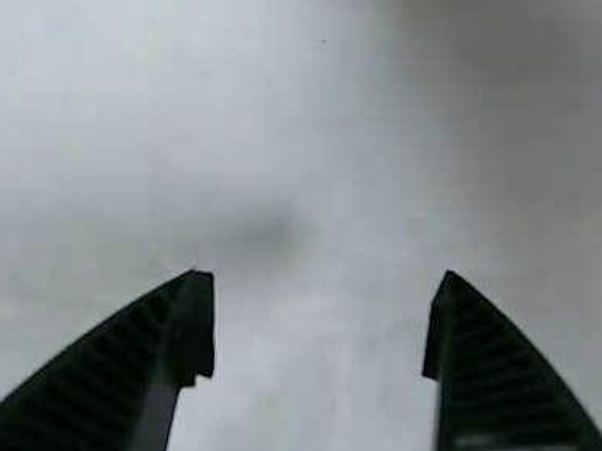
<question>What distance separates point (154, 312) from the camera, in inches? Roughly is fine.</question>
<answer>Roughly 5 inches.</answer>
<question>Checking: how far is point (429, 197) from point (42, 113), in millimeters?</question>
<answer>Best guess: 89 millimeters.</answer>
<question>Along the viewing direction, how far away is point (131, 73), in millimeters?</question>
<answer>About 159 millimeters from the camera.</answer>
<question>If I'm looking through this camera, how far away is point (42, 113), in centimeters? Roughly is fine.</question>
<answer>About 16 centimeters.</answer>
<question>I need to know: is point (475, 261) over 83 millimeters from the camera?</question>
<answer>yep</answer>
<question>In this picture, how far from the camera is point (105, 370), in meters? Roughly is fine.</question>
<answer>Roughly 0.10 meters.</answer>
